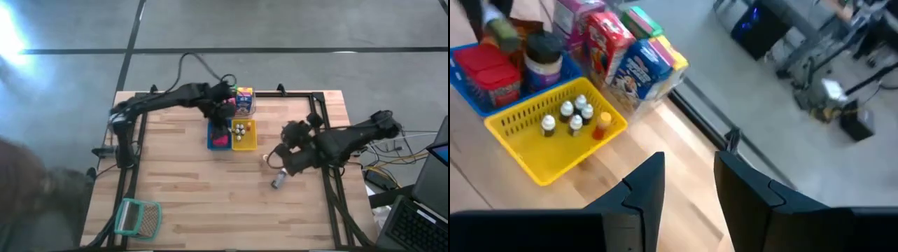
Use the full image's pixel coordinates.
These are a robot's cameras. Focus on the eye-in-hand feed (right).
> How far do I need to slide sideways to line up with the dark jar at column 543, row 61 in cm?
left: 18.7 cm
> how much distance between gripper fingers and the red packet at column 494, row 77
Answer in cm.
approx. 29.9 cm
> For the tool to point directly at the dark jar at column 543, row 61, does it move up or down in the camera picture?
up
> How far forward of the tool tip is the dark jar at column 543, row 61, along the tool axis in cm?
approx. 22.3 cm
